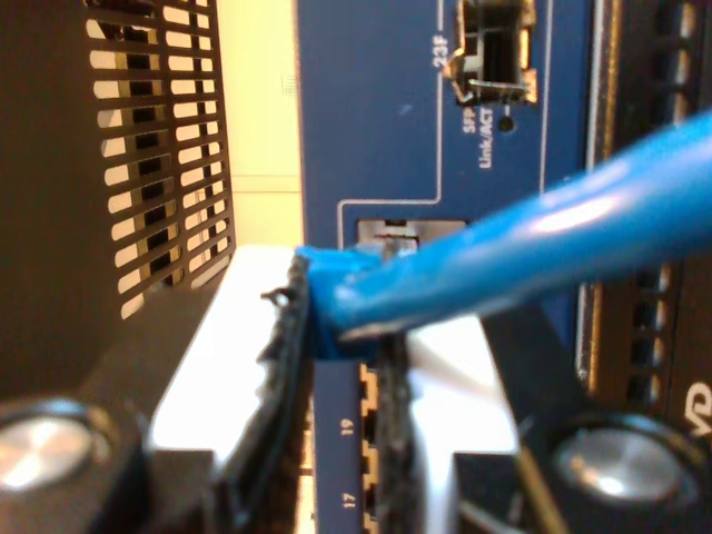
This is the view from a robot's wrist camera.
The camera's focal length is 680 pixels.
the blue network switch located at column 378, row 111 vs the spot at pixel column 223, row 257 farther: the spot at pixel column 223, row 257
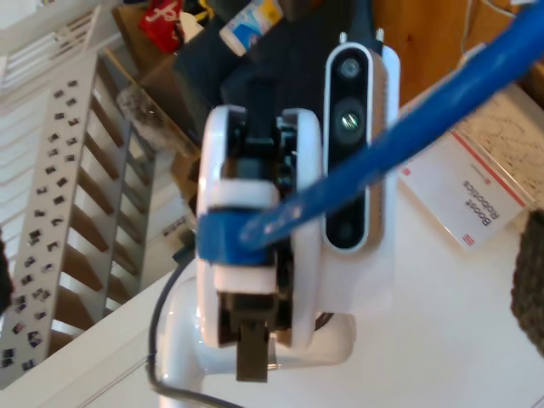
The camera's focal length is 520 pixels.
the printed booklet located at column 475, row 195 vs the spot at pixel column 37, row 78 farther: the spot at pixel column 37, row 78
